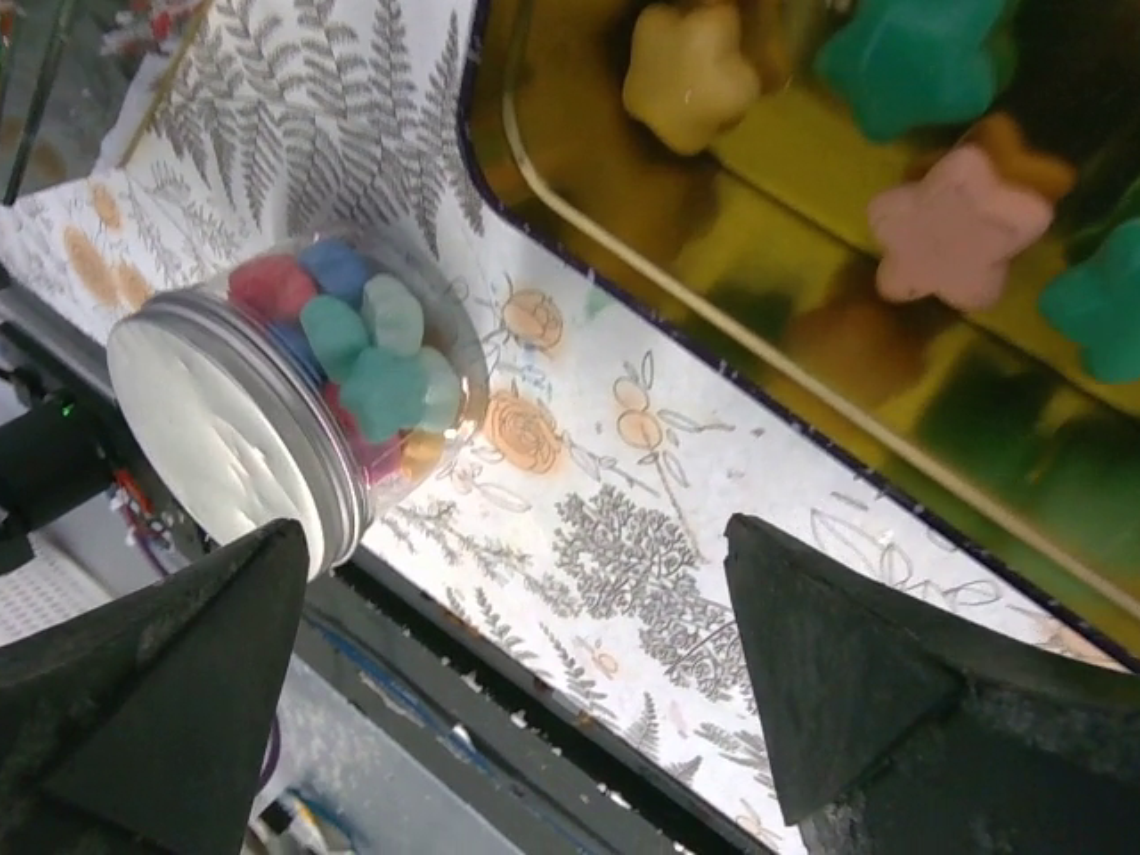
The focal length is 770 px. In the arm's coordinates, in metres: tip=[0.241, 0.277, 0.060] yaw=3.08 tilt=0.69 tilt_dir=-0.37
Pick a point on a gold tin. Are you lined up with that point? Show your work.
Gold tin: pixel (754, 268)
Spot straight below the gripper: (662, 393)
Offset right in the image ~ 0.028 m
Offset up in the image ~ 0.055 m
Image right, in the arm's axes = (cos(yaw), sin(yaw)) = (cos(3.08), sin(3.08)) = (-0.998, 0.062)
Image up, in the arm's axes = (-sin(yaw), cos(yaw)) = (-0.062, -0.998)
Move = offset right * image right + offset up * image up = 0.028 * (-0.998, 0.062) + 0.055 * (-0.062, -0.998) = (-0.031, -0.053) m
Target = tip + move = (0.241, 0.277) + (-0.031, -0.053) = (0.210, 0.224) m
Length of the move = sqrt((-0.031)**2 + (-0.053)**2) = 0.061 m
Lined up (within 0.02 m)? 0.061 >= 0.02, so no
